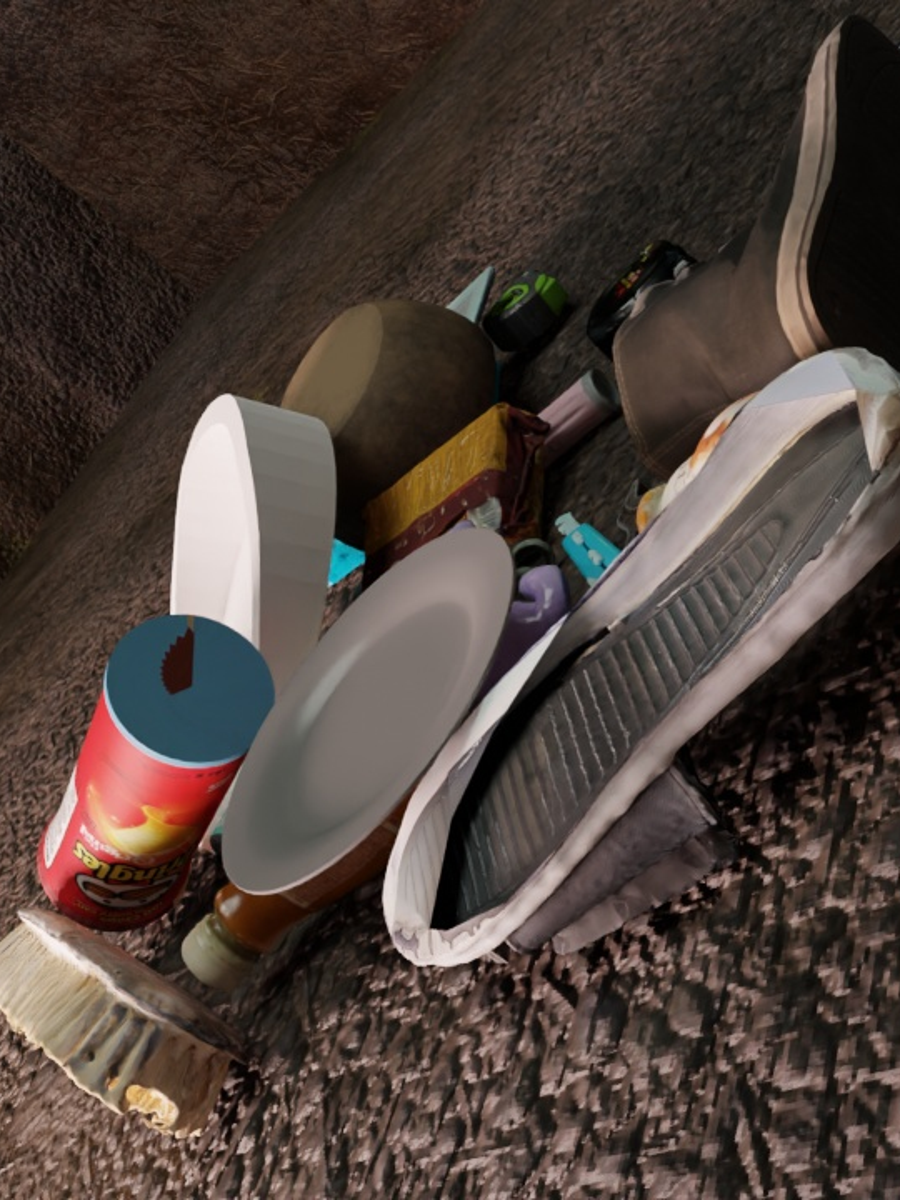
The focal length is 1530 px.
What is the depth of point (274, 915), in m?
0.654
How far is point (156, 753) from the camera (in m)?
0.762
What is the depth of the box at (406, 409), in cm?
105.3
